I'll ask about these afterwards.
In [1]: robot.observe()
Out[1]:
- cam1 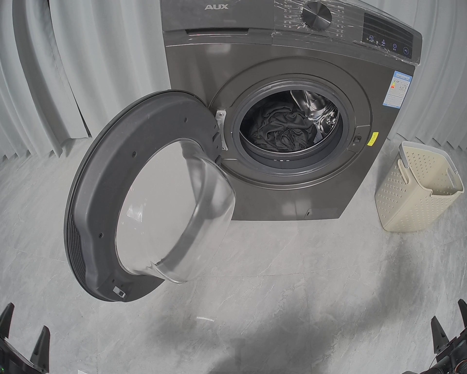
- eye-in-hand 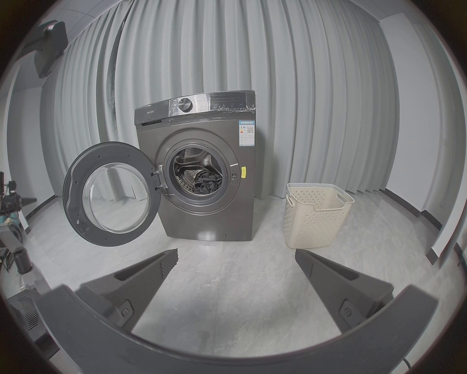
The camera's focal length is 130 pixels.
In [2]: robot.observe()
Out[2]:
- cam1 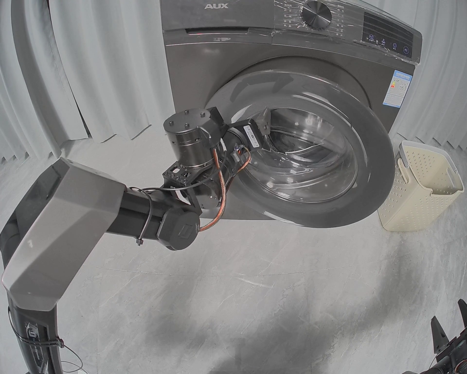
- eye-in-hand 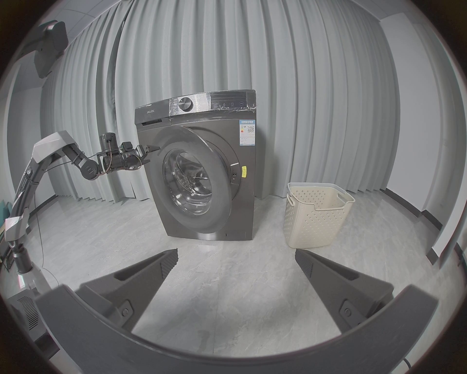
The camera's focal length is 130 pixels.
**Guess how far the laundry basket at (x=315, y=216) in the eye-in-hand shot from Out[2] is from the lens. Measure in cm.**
57.9 cm

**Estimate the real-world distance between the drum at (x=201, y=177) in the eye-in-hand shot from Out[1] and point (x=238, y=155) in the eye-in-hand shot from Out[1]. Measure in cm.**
31.5 cm

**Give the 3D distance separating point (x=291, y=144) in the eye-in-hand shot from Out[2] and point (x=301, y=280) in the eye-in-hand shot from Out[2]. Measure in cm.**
103.8 cm

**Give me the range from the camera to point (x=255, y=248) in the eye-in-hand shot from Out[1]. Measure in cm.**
73.8 cm

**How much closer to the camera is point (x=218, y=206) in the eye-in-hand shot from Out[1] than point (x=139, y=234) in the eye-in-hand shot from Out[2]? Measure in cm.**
14.5 cm

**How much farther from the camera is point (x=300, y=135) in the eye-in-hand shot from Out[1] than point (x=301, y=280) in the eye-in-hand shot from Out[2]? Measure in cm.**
53.1 cm

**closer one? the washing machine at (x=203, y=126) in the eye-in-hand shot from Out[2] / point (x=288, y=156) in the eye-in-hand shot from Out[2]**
the washing machine at (x=203, y=126) in the eye-in-hand shot from Out[2]

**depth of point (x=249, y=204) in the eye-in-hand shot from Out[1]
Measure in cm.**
65.8 cm

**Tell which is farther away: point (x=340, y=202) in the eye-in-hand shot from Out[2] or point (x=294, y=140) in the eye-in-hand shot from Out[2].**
point (x=294, y=140) in the eye-in-hand shot from Out[2]

